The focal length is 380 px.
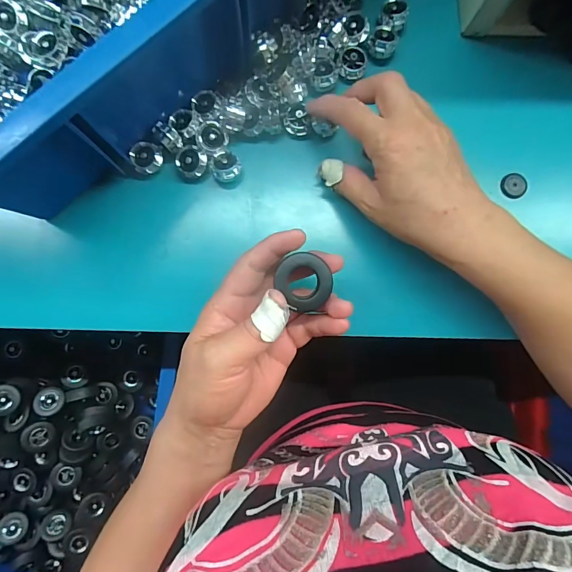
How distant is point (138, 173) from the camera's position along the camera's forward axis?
0.303m

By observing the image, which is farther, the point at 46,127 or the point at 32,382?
the point at 32,382

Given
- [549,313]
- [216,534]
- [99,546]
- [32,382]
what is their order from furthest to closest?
[32,382], [99,546], [549,313], [216,534]

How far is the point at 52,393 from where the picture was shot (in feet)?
1.570

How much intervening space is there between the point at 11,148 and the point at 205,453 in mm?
214

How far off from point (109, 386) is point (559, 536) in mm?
492

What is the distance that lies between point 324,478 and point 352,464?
0.066 ft

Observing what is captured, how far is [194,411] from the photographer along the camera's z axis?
23.1 cm

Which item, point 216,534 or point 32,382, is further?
point 32,382

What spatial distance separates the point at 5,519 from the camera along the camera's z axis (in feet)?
1.581

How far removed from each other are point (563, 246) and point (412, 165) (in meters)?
0.183

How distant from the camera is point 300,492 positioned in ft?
0.732

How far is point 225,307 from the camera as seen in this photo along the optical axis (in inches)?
9.58

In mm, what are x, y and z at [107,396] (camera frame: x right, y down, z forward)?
(-238, 148, 502)

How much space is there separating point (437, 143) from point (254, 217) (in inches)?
5.69

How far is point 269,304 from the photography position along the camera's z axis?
225 mm

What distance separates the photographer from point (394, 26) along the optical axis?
323 mm

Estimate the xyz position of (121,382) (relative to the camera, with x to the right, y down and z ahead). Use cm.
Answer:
(-22.5, 13.1, 51.2)

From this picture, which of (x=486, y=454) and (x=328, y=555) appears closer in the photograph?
(x=328, y=555)

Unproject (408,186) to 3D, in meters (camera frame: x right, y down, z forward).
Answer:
(0.080, -0.065, 0.244)

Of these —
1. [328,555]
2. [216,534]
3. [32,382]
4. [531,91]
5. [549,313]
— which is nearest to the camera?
[328,555]

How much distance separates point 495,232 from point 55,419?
1.767 feet

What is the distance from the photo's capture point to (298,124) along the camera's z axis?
310mm
